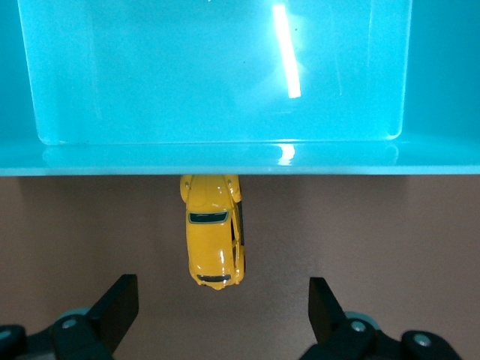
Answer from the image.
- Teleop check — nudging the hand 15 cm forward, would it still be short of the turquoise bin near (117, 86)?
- Nope
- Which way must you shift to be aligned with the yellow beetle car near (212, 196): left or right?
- Left
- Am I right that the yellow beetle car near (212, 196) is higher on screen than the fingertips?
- Yep
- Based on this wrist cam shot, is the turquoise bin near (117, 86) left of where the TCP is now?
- Yep
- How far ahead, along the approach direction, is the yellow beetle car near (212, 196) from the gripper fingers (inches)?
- 2.5 in
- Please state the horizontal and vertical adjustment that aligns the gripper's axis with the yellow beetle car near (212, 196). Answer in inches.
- 0.5 in to the left; 1.8 in up
